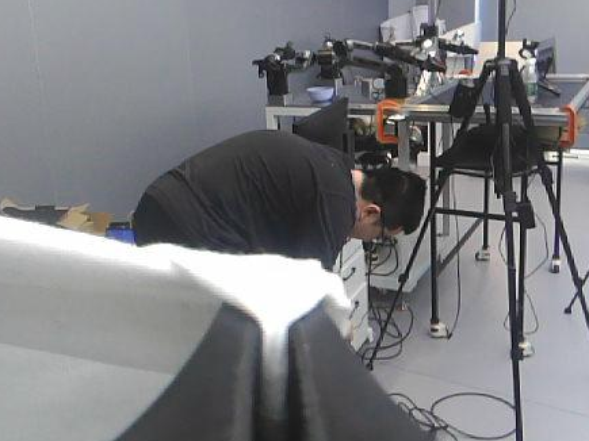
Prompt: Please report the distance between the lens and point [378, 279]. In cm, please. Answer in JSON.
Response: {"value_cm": 308}

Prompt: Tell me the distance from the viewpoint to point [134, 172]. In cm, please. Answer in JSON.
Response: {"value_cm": 300}

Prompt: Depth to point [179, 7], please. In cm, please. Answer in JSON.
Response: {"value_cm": 311}

